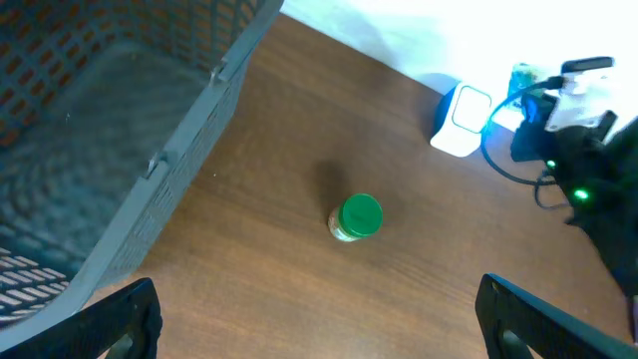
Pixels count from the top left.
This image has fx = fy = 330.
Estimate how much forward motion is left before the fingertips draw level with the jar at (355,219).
344 millimetres
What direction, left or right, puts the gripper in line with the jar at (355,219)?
right
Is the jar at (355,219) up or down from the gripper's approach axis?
down
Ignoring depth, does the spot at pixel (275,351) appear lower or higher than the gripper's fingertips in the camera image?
lower
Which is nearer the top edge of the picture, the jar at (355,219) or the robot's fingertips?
the jar at (355,219)
